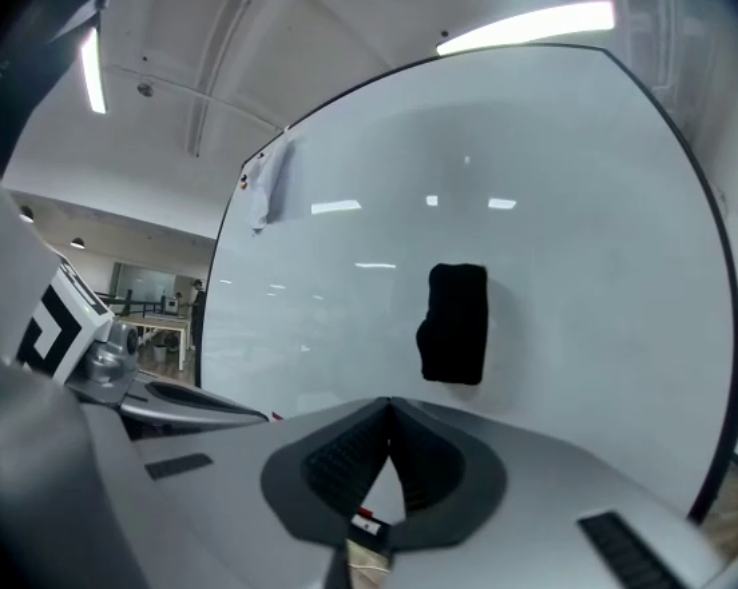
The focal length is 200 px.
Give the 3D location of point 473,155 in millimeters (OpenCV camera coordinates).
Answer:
(137, -189, 218)

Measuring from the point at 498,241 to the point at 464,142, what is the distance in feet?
0.538

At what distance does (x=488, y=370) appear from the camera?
0.175 metres

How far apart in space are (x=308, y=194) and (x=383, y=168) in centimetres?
17.3

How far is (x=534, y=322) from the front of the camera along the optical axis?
16.0 cm

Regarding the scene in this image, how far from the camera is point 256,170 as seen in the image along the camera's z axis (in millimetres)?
574

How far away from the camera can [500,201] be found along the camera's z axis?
0.635 ft

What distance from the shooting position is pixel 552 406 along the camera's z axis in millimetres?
134

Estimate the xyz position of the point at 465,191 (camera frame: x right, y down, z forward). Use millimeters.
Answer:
(118, -129, 218)

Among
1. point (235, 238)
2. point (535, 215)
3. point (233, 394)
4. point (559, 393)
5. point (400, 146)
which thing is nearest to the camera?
point (559, 393)

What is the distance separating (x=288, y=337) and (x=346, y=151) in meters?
0.369

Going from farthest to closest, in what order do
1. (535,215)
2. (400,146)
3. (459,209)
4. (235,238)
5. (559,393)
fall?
(235,238) → (400,146) → (459,209) → (535,215) → (559,393)

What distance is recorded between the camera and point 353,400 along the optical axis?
25.0cm

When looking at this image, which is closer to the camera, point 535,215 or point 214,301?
point 535,215

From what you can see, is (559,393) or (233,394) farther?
(233,394)

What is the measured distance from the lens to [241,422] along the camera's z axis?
0.360ft

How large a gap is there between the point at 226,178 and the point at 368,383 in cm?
286.8

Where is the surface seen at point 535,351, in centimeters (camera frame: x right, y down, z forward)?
(16.1, 5.6, 15.4)

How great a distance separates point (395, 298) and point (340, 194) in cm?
21.7

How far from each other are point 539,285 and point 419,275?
0.434 feet

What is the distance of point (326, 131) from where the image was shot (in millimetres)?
409

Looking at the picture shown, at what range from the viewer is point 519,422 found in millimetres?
148

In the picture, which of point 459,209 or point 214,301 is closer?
point 459,209
